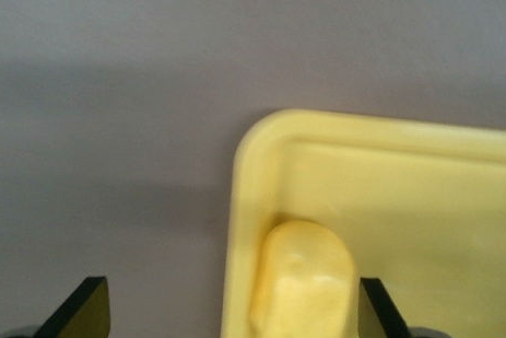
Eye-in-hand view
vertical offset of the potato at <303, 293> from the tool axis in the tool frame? The gripper should go 3.2 centimeters down.
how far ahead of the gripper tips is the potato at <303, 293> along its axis 8.0 centimeters along the approach axis.
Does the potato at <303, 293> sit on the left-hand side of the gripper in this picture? No.
